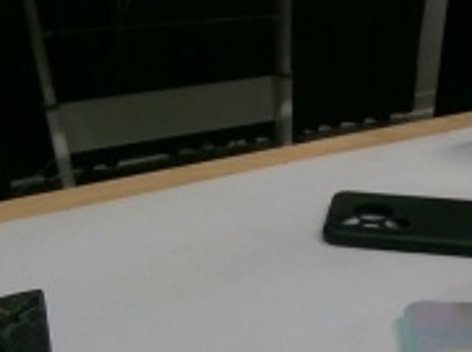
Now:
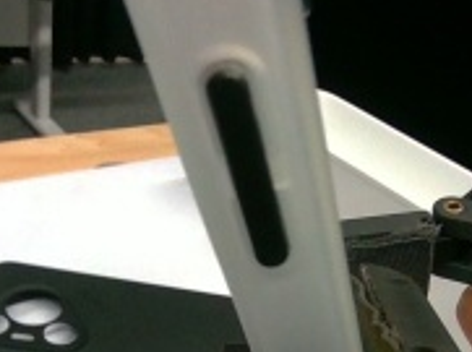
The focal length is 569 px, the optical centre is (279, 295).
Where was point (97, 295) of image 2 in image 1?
[415, 205]
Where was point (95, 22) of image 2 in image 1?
[322, 94]
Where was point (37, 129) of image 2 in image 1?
hidden
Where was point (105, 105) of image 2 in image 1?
hidden
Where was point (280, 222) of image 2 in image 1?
moved
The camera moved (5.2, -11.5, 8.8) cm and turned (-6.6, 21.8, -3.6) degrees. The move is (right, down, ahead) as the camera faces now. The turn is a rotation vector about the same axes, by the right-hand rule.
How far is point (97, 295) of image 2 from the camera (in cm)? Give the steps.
Match in image 1: (415, 205)
Lens distortion: small
Without the rotation = (415, 205) rotated by (6.6, -21.8, 3.6) degrees = (203, 140)
Disparity in y = 140 - 295 = -155 px
Pixels from centre = 140 - 295 = -155 px
Depth = (focal length × move down - pixels from centre × move ahead) / disparity = (569 × (-11.5) - (-155) × 8.8) / (-155) = (-6543.5 - (-1364)) / (-155) = -5179.5 / (-155) = 33.4 cm
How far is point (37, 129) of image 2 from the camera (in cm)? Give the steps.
Match in image 1: hidden, so can't triangulate
Depth ≈ 176.3 cm
